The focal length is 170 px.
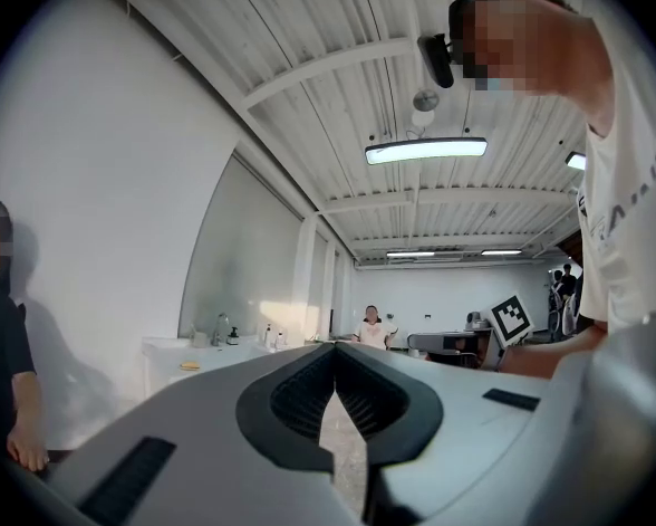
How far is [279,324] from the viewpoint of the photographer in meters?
2.13

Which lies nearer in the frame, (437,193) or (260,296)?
(260,296)

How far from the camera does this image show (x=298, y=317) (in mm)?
2368

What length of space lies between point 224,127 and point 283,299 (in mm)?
2113

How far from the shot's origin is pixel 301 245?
2.67 meters

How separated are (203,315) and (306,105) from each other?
213.0 cm

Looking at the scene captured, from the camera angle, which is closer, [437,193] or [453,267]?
[437,193]

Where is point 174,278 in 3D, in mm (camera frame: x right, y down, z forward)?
(-1002, 108, 877)

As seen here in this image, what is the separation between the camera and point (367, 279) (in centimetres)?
462.6

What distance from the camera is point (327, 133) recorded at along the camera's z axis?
1560mm

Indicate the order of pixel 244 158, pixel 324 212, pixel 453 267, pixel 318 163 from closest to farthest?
pixel 244 158 < pixel 318 163 < pixel 324 212 < pixel 453 267

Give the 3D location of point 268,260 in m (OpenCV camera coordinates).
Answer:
(-0.736, -0.026, 2.009)

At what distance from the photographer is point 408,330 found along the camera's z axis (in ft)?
13.25

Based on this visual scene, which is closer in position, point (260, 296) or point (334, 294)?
point (260, 296)

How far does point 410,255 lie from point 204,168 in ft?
13.49

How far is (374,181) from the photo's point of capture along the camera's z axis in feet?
7.31

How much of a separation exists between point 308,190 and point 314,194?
136 mm

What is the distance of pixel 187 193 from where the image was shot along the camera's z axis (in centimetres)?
94.7

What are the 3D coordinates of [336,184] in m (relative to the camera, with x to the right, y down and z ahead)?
(0.126, -1.188, 2.403)

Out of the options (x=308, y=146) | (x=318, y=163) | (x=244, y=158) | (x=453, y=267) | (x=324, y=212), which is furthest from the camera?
(x=453, y=267)

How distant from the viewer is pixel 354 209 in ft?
8.62

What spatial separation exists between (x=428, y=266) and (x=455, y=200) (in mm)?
2433

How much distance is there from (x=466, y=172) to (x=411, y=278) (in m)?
3.10
